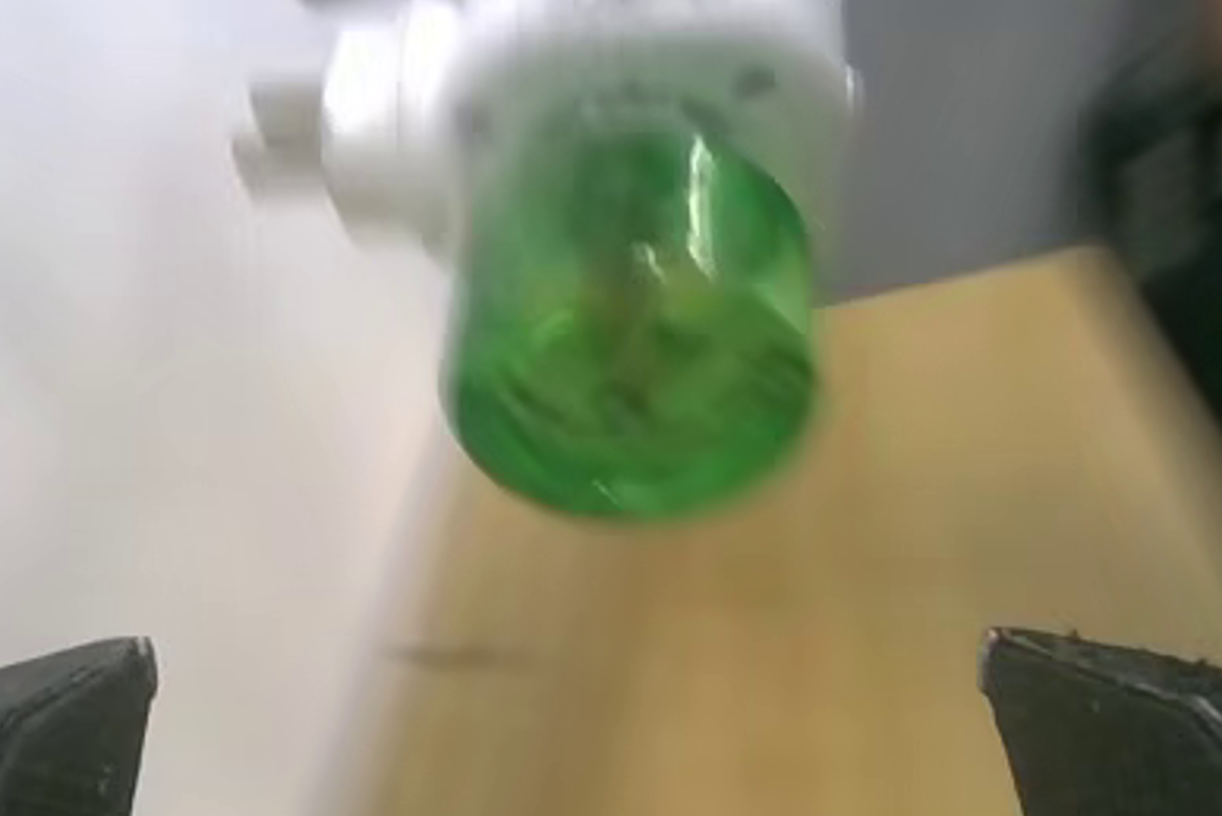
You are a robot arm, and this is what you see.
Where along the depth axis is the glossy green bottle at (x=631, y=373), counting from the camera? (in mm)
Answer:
around 143 mm
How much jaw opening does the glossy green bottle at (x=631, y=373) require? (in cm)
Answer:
around 4.2 cm
